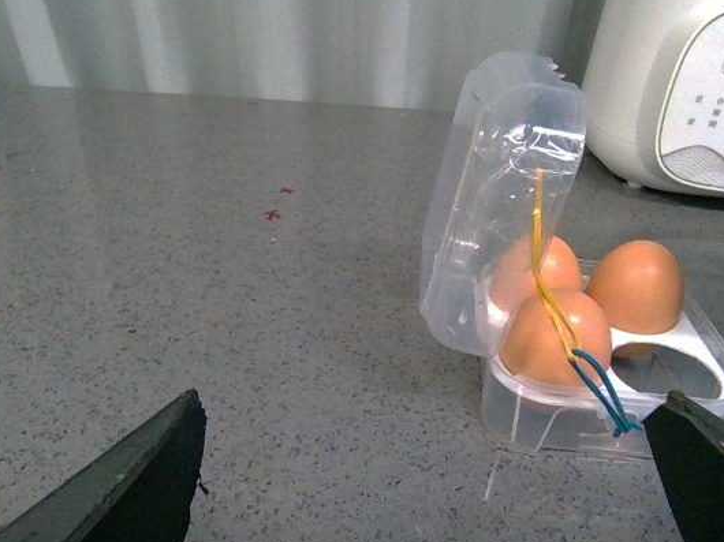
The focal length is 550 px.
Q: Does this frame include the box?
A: yes
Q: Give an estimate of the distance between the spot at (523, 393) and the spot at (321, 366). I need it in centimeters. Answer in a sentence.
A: The distance of the spot at (523, 393) from the spot at (321, 366) is about 9.9 centimetres.
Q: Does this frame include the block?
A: no
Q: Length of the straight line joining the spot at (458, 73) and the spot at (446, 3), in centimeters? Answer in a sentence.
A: The distance of the spot at (458, 73) from the spot at (446, 3) is about 8.1 centimetres.
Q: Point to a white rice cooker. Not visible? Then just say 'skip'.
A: (706, 68)
